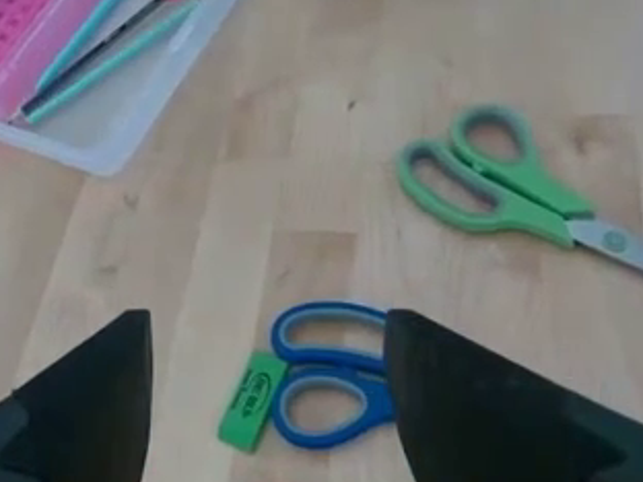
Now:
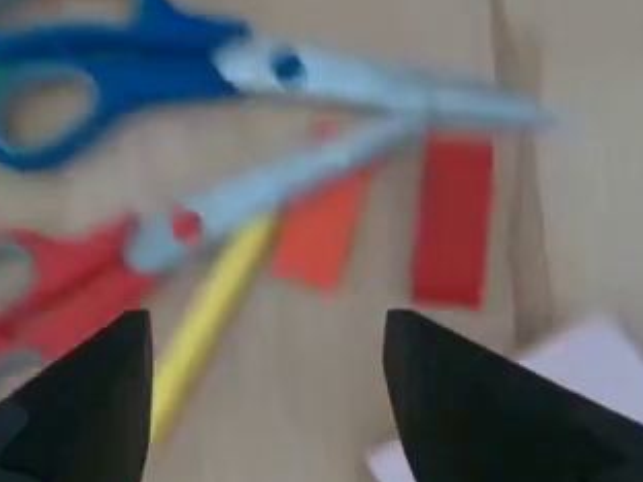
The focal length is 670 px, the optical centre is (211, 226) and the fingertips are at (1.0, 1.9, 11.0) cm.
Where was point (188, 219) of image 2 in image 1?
out of view
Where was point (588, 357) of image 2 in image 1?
out of view
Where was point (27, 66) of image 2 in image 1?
[313, 373]
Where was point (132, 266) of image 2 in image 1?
out of view
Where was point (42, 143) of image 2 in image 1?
[318, 431]
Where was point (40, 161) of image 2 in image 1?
[315, 444]
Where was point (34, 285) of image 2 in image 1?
out of view
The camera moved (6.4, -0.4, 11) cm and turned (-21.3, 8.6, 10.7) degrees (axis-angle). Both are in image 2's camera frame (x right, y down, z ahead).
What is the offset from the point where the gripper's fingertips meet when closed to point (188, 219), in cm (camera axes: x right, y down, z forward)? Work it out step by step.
Same point in image 1: out of view, so can't triangulate
Depth by eye ~ 20.4 cm
Right of the camera = (x - centre x) * depth / focal length = (188 - 211) * 20.4 / 670 = -0.7 cm
Down from the camera = (y - centre y) * depth / focal length = (219 - 226) * 20.4 / 670 = -0.2 cm
Offset = (right, down, depth) - fingertips = (-0.7, -0.2, 20.4) - (1.0, 1.9, 11.0) = (-1.7, -2.1, 9.4) cm
Between the fingers? no
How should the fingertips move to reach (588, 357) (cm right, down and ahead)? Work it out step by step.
Same point in image 1: out of view, so can't triangulate
Depth by eye ~ 17.3 cm
Right of the camera = (x - centre x) * depth / focal length = (588 - 211) * 17.3 / 670 = 9.7 cm
Down from the camera = (y - centre y) * depth / focal length = (357 - 226) * 17.3 / 670 = 3.4 cm
Offset = (right, down, depth) - fingertips = (9.7, 3.4, 17.3) - (1.0, 1.9, 11.0) = (8.7, 1.5, 6.3) cm
Between the fingers? no
